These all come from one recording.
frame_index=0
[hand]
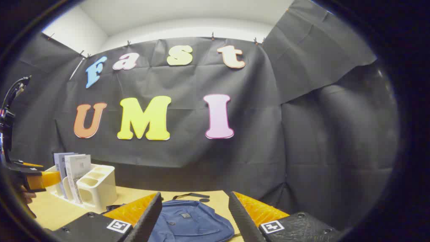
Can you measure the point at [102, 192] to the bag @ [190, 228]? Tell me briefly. Estimated: 37.4 cm.
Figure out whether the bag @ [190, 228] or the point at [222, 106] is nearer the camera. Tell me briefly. Pretty sure it's the bag @ [190, 228].
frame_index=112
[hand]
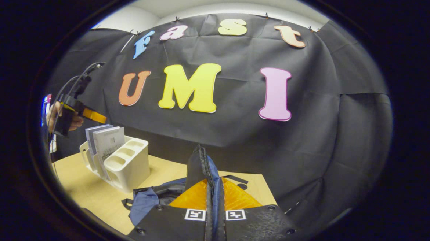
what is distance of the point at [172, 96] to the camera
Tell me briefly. It's 66.2 cm away.
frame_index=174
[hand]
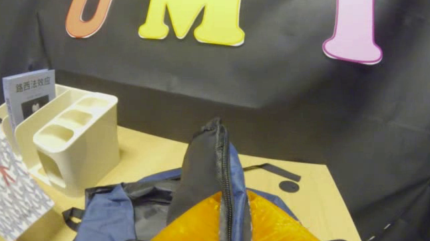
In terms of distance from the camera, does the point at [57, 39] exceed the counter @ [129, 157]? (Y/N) Y
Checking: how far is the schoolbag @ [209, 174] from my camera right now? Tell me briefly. Its depth is about 16.5 cm.
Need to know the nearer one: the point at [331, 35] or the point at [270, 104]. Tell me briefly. That would be the point at [331, 35].
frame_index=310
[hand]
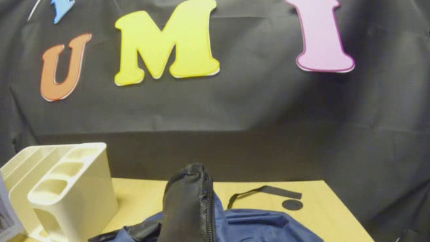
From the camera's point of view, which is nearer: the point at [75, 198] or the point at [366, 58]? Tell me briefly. The point at [75, 198] is the nearer one.
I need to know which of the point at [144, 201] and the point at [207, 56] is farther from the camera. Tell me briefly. I think the point at [207, 56].
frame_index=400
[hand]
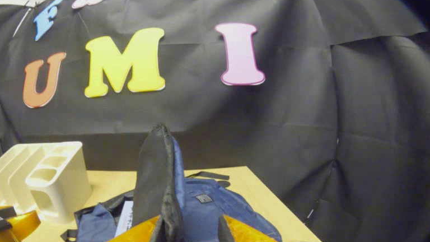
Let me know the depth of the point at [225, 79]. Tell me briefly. The depth is 65.7 cm.
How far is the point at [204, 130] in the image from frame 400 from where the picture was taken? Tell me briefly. It's roughly 69.0 cm from the lens.
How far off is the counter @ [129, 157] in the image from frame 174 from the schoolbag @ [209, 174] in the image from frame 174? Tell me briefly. They're about 48.9 cm apart.
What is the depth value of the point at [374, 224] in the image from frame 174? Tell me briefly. Its depth is about 56.6 cm.
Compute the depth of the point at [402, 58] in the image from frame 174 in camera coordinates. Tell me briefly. I'd estimate 40.4 cm.
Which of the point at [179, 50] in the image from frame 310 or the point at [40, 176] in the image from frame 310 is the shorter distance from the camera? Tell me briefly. The point at [40, 176] in the image from frame 310 sits closer.
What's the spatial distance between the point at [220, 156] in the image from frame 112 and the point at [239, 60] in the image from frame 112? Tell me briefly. Estimated: 60.3 cm.
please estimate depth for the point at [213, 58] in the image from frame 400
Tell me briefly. The depth is 66.6 cm.
